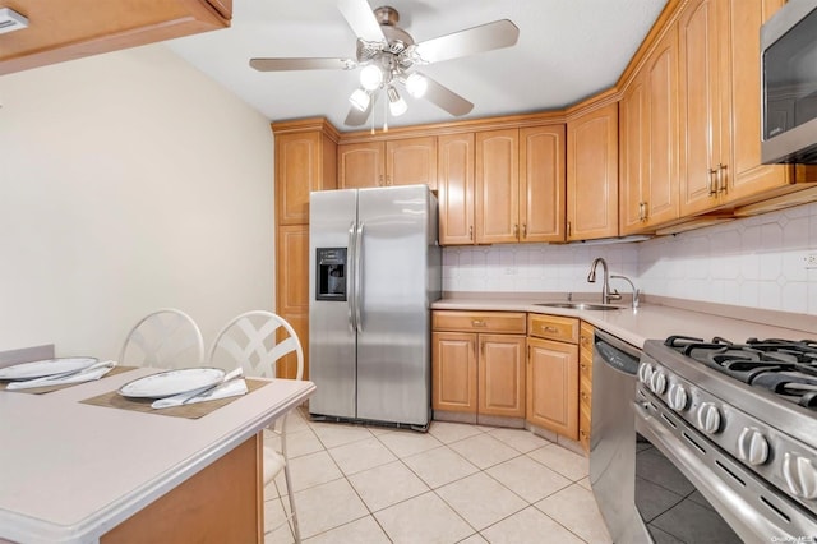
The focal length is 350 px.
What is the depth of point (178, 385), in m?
1.00
